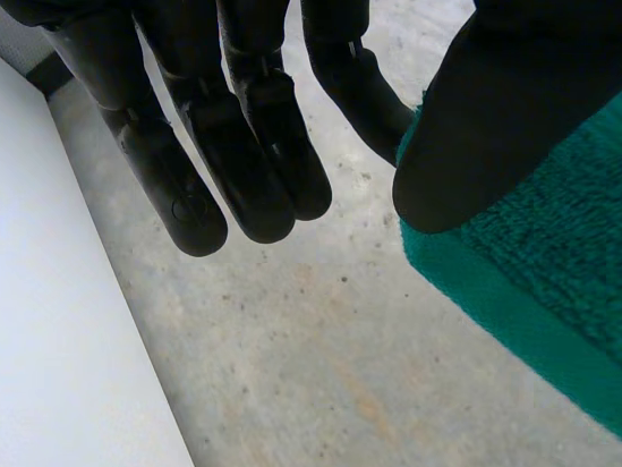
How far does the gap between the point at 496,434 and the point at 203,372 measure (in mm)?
384

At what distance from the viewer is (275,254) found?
0.67 m

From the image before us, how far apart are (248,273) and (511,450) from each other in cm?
41.1

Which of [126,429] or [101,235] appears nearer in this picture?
[126,429]

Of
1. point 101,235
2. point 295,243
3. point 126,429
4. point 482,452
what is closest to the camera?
point 482,452

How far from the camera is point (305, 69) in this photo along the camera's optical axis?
870mm

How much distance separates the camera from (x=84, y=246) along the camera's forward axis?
78.6cm

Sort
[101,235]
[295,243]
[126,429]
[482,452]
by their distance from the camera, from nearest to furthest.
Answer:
[482,452]
[126,429]
[295,243]
[101,235]

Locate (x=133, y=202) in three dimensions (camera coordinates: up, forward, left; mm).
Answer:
(61, 874, 347)

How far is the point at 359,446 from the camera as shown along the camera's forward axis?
49.1 centimetres

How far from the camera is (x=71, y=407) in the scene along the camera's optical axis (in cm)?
48.6

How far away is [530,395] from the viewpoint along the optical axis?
17.75 inches

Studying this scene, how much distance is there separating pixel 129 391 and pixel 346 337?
302 mm

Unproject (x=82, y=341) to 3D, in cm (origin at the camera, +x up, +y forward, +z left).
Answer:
(-14.4, 58.5, 30.3)

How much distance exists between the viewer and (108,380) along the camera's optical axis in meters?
0.57

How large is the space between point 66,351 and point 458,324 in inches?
18.79

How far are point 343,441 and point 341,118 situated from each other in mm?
505

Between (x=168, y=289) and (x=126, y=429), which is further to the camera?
(x=168, y=289)

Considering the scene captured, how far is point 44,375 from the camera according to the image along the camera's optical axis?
48.9 centimetres

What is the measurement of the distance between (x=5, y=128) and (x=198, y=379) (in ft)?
2.12

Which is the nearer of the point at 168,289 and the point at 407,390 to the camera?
the point at 407,390

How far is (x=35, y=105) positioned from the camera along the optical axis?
1.11 meters

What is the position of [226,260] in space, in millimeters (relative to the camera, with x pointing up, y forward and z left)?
(-42, 705, 134)
